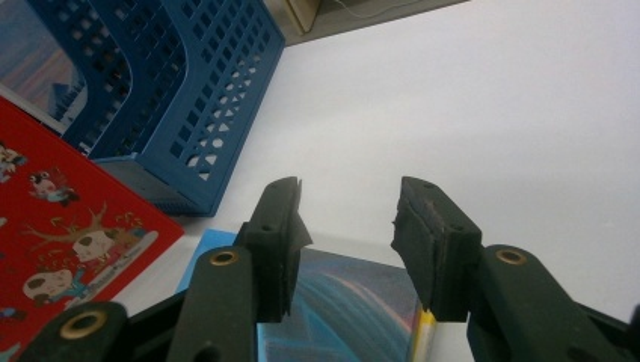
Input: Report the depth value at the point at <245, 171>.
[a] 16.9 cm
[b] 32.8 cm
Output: [b] 32.8 cm
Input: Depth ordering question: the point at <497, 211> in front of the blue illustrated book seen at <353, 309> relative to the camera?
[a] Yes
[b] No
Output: [b] No
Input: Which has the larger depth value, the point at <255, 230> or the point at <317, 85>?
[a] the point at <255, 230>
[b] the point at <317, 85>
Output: [b] the point at <317, 85>
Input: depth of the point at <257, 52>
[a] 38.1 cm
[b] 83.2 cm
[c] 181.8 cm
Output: [a] 38.1 cm
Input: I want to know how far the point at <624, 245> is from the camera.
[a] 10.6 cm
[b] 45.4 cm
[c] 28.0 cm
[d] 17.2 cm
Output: [d] 17.2 cm
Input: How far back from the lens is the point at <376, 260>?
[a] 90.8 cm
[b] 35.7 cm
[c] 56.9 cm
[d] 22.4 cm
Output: [d] 22.4 cm
